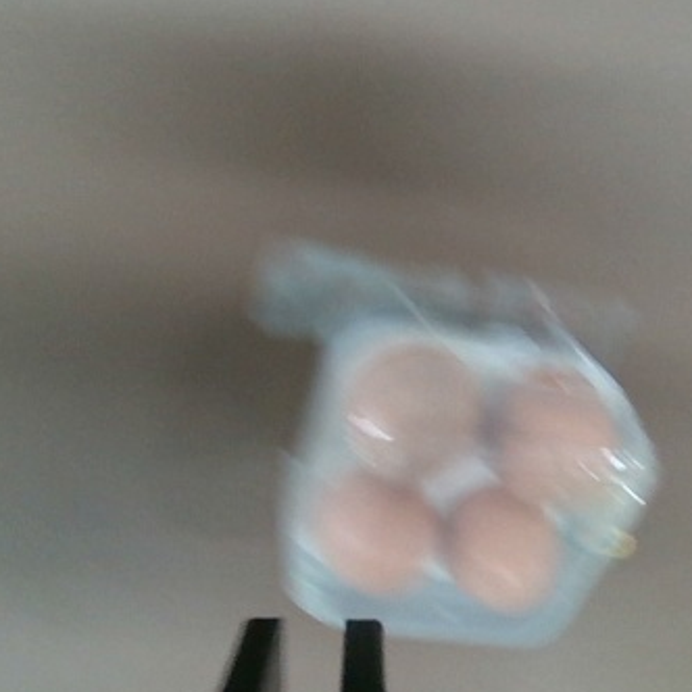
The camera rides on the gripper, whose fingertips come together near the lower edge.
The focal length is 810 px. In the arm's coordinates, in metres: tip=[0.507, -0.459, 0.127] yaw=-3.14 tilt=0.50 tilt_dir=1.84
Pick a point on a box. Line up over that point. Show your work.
Box: at (465, 476)
Going straight down, the gripper lands at: (274, 334)
Gap right in the picture ≈ 0.062 m
Gap up in the picture ≈ -0.046 m
Picture right, in the arm's axes = (cos(yaw), sin(yaw)) = (cos(-3.14), sin(-3.14)) = (-1.000, -0.002)
Picture up, in the arm's axes = (-sin(yaw), cos(yaw)) = (0.002, -1.000)
Move = gap right × picture right + gap up × picture up = 0.062 × (-1.000, -0.002) + (-0.046) × (0.002, -1.000) = (-0.062, 0.046) m
Target = tip + move = (0.507, -0.459) + (-0.062, 0.046) = (0.445, -0.413) m
Distance to move = √((-0.062)² + 0.046²) = 0.077 m
Lined up before the move (within 0.02 m)? 0.077 ≥ 0.02, so no
